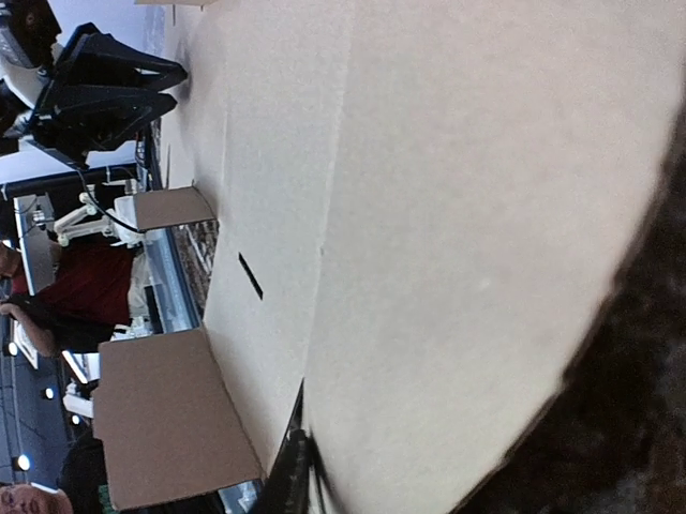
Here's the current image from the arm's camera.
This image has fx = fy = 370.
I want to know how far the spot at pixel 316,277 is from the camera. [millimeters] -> roughly 95 mm
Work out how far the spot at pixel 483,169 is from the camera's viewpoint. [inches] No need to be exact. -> roughly 2 in
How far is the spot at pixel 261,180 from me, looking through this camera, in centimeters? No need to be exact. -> roughly 12 cm
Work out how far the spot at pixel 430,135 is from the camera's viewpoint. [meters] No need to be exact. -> roughly 0.06 m
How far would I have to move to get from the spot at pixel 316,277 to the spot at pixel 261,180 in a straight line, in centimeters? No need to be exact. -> roughly 4 cm
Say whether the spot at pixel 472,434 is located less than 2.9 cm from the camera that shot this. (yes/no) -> no
